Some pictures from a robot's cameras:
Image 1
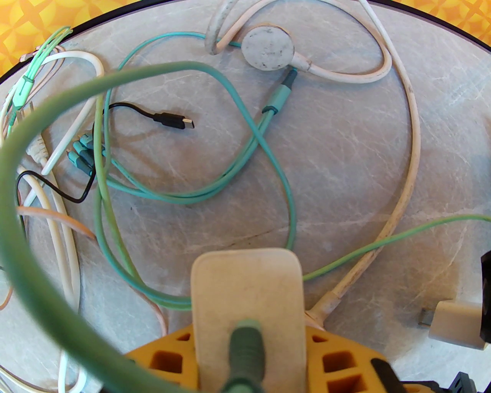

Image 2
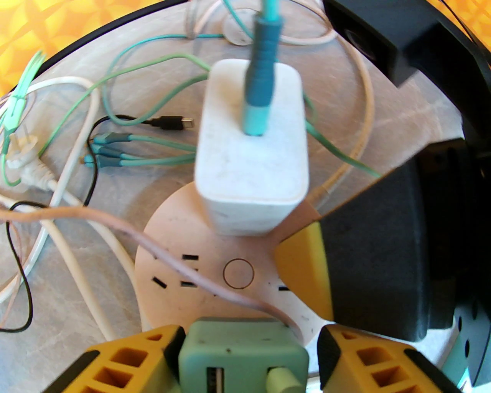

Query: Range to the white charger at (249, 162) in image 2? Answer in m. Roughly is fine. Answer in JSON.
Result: {"value_m": 0.07}
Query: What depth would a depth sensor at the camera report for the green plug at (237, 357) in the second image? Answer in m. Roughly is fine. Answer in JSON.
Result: {"value_m": 0.07}
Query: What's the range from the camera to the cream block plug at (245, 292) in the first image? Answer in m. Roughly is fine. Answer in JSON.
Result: {"value_m": 0.07}
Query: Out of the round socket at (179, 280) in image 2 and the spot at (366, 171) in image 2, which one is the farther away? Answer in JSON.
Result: {"value": "spot at (366, 171) in image 2"}
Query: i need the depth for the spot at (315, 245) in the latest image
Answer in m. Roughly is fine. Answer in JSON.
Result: {"value_m": 0.08}
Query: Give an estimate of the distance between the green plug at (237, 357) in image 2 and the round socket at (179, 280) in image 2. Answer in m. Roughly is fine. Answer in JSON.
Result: {"value_m": 0.06}
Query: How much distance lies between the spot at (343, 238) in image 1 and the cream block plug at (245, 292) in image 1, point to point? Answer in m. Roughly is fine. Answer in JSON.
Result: {"value_m": 0.10}
